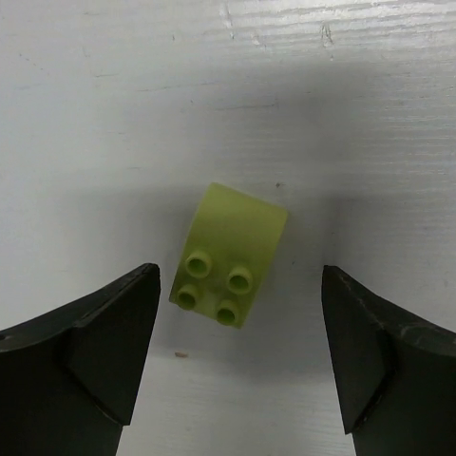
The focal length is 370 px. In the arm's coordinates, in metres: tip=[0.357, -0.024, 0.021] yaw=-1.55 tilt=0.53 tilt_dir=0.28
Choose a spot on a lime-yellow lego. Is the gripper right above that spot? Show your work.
Lime-yellow lego: at (231, 255)
Where the gripper would land: (238, 273)
Error right in the picture ~ 0.000 m
Error up in the picture ~ 0.014 m
Picture right, in the arm's axes = (cos(yaw), sin(yaw)) = (cos(-1.55), sin(-1.55)) = (0.021, -1.000)
Picture up, in the arm's axes = (-sin(yaw), cos(yaw)) = (1.000, 0.021)
Move = error right * picture right + error up * picture up = 0.000 * (0.021, -1.000) + 0.014 * (1.000, 0.021) = (0.014, 0.000) m
Goal = tip + move = (0.357, -0.024) + (0.014, 0.000) = (0.371, -0.024) m
Distance to move = sqrt(0.014**2 + 0.000**2) = 0.014 m
Lined up (within 0.02 m)? 0.014 < 0.02, so yes
